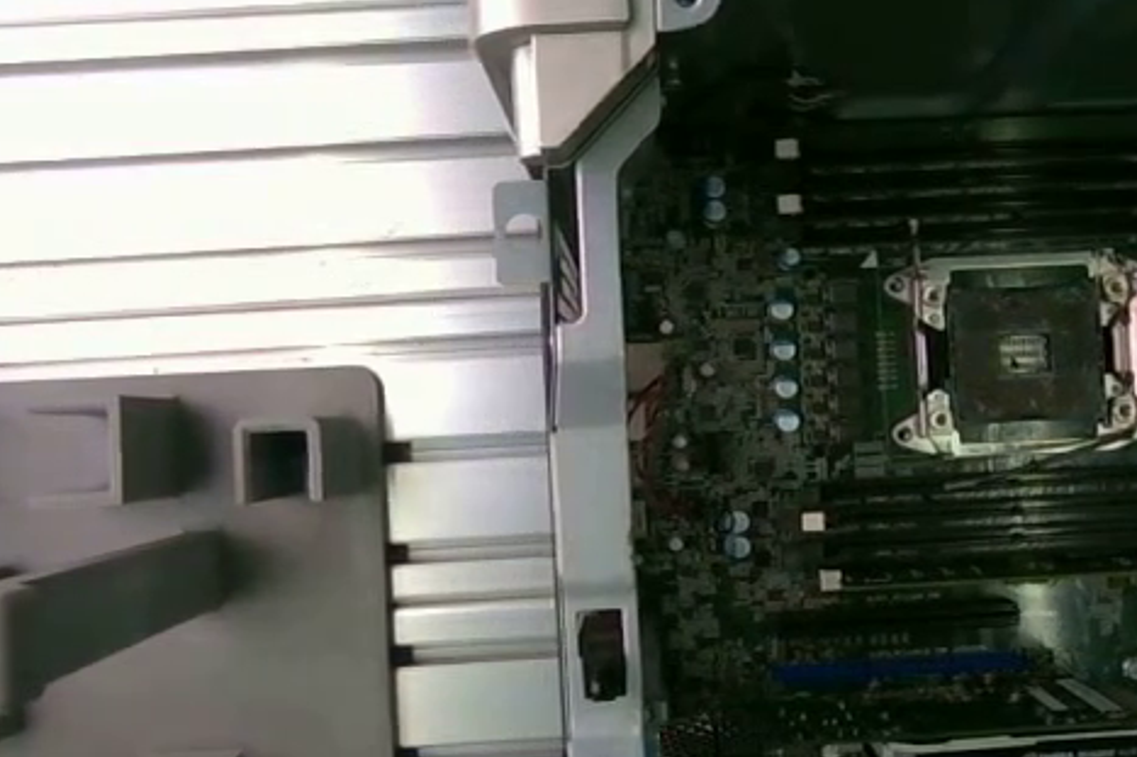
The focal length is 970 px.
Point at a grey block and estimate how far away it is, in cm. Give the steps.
Pixel: (135, 466)
Edge pixels: (109, 402), (109, 505)
Apparent span = 505 - 402 = 103 px
True span: about 3.6 cm
Distance = focal length * true span / apparent span = 970 * 3.6 / 103 = 33.9 cm
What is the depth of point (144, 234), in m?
0.380
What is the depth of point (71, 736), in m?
0.368
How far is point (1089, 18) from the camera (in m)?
0.264
